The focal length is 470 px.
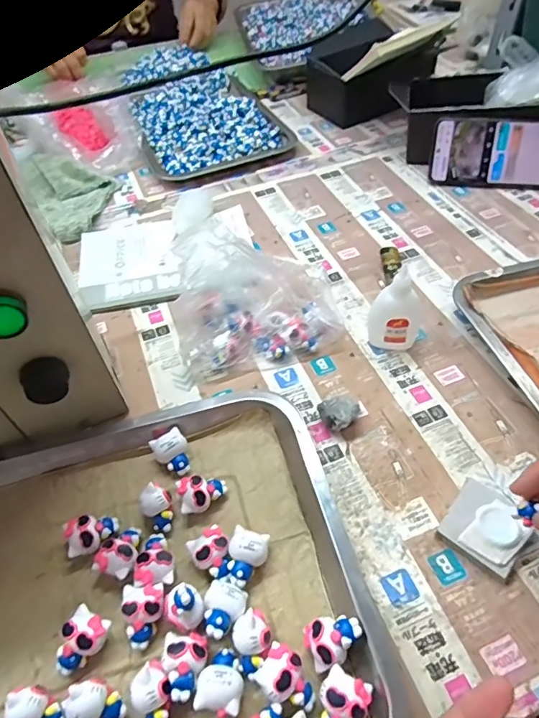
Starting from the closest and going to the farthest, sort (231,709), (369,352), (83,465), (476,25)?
(231,709)
(83,465)
(369,352)
(476,25)

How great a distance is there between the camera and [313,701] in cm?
26.4

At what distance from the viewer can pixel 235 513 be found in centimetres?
34.4

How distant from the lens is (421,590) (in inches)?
12.06

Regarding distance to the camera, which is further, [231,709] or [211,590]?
[211,590]

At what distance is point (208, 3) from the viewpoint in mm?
900

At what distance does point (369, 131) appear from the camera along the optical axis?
0.704m

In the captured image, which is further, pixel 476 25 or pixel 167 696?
pixel 476 25

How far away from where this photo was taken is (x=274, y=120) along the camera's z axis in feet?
2.316

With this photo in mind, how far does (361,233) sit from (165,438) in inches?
13.39

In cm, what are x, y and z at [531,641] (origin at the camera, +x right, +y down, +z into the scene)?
(15.9, 17.2, 28.7)

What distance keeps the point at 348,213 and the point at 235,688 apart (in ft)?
1.637

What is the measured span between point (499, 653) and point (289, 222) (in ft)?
1.531

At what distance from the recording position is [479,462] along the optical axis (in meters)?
0.366

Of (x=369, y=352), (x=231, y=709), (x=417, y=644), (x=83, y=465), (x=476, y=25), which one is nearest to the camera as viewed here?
(x=231, y=709)

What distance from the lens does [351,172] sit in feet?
2.102

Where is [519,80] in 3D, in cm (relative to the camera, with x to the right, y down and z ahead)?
(29.6, -33.0, 55.9)

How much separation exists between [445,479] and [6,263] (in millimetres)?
333

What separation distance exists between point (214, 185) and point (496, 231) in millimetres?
359

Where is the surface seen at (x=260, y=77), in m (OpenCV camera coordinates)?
(-0.015, -0.478, 0.799)

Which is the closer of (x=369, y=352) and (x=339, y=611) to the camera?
(x=339, y=611)

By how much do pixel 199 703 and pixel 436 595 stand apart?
15.7cm

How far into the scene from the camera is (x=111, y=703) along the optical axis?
26.6 centimetres
